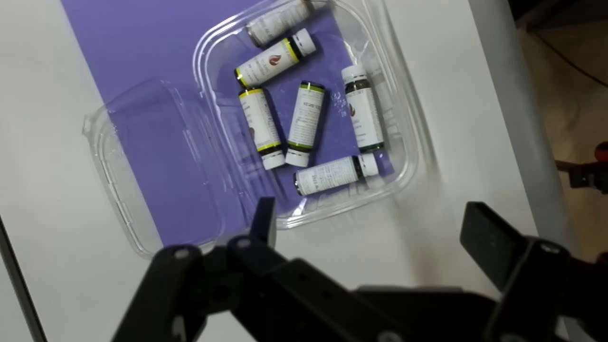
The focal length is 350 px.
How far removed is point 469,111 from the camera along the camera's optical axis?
322mm

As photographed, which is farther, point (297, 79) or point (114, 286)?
point (114, 286)

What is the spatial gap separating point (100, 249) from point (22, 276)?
123 millimetres

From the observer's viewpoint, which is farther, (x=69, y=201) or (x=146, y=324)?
(x=69, y=201)

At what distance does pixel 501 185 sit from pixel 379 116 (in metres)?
0.13

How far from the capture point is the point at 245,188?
362mm

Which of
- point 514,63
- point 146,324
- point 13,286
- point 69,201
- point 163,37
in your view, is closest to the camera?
point 146,324

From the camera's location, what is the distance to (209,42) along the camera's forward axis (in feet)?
1.16

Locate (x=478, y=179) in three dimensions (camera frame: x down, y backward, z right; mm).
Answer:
(7, -328, 162)

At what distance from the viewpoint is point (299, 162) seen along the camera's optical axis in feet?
1.08

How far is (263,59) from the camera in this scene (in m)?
0.32

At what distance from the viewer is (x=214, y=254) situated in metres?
0.12

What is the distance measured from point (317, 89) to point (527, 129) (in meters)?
0.19

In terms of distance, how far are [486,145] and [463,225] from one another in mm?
195

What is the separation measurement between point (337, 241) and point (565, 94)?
100.4cm

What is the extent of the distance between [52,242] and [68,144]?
0.397 feet

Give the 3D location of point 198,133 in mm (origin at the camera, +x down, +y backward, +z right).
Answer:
(-41, -365, -113)

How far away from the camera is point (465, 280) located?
340 millimetres

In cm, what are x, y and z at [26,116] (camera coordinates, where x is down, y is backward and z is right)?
(-6.5, -39.8, -31.9)

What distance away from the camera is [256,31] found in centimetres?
32.3

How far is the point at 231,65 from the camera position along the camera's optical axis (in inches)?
13.79

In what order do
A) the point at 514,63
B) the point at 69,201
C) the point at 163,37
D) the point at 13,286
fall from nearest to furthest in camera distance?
the point at 514,63 → the point at 163,37 → the point at 69,201 → the point at 13,286

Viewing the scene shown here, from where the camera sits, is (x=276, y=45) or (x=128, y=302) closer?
(x=276, y=45)
